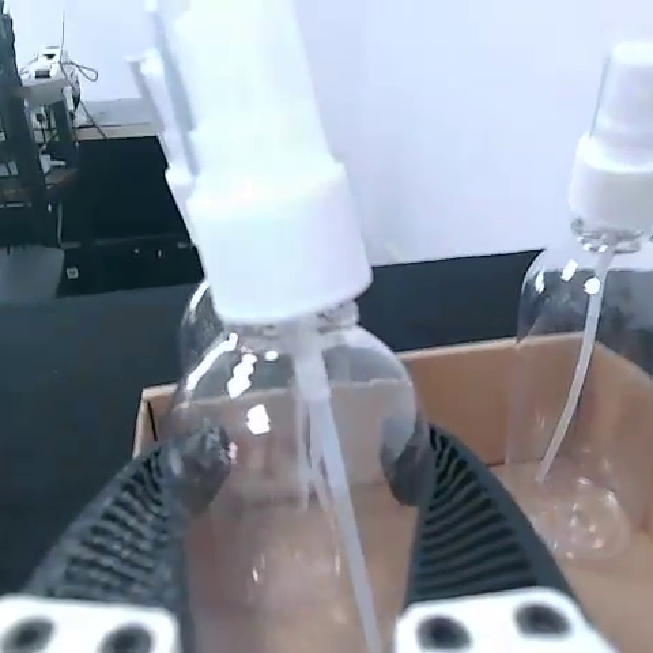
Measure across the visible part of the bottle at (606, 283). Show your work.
Real span ~ 13.9 cm
Endpoints: (581, 558), (628, 43)
Span in pixels = sqrt((628 - 581)**2 + (558 - 43)**2) = 517 px
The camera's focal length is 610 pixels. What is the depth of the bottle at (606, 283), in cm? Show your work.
Distance from the camera = focal length * real span / span in pixels = 610 * 13.9 / 517 = 16.4 cm
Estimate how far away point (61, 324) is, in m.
0.31
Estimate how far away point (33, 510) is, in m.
0.21
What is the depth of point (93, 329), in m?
0.31
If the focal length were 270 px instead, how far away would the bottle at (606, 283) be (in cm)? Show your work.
Distance from the camera = focal length * real span / span in pixels = 270 * 13.9 / 517 = 7.3 cm
